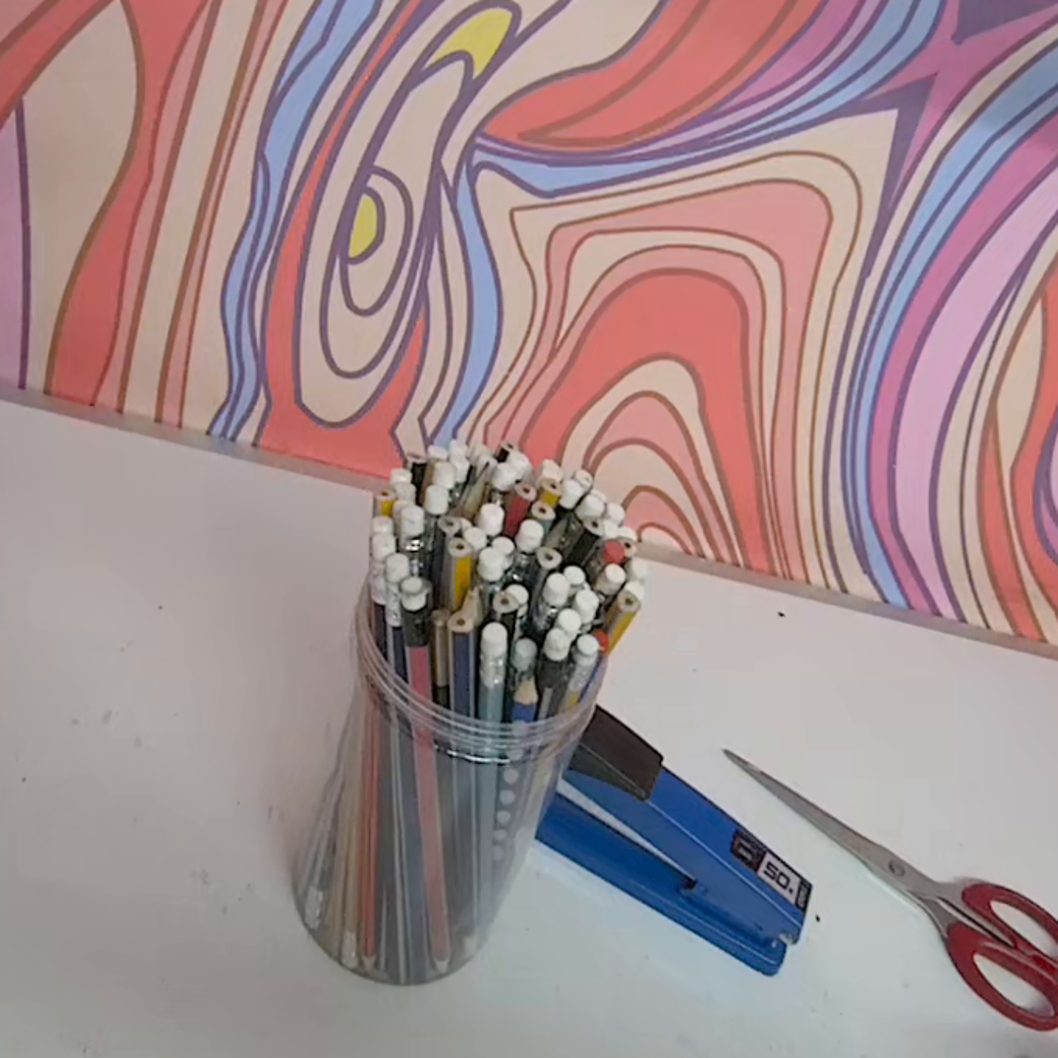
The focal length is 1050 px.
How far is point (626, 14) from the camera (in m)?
0.49
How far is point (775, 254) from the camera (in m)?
0.55
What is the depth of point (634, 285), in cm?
56.4
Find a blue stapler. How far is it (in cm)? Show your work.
Position in the image: (627, 823)
Edges: (648, 905), (710, 802)
Apparent size = sqrt((710 - 648)^2 + (905 - 802)^2) = 120 px
Real size ≈ 5.2 cm
Depth = focal length * real size / apparent size = 1050 * 5.2 / 120 = 45.5 cm
